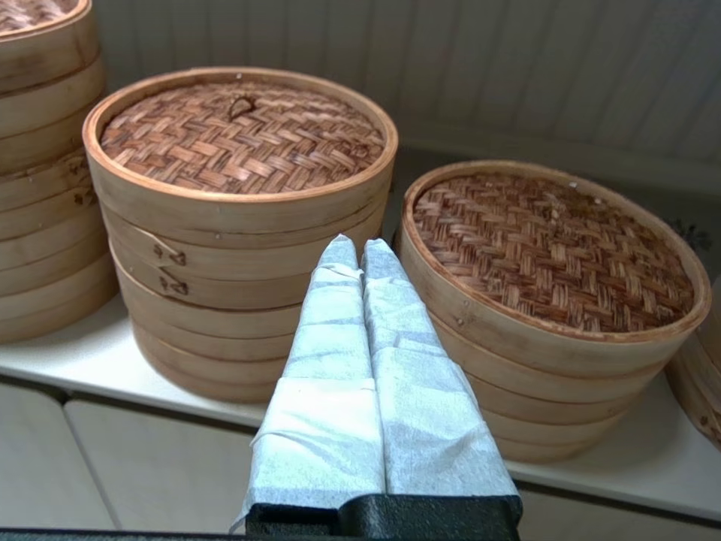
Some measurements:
lid pixel: 242,135
the spot at 583,170 distance from viewpoint: 90.9 cm
